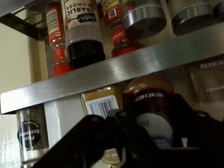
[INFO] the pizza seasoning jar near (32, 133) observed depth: 0.22 m
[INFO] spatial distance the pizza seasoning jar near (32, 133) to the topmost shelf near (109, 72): 0.12 m
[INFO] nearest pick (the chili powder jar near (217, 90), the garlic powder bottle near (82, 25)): the chili powder jar
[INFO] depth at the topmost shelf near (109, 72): 0.18 m
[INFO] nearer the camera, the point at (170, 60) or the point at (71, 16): the point at (170, 60)
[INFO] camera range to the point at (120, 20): 0.23 m
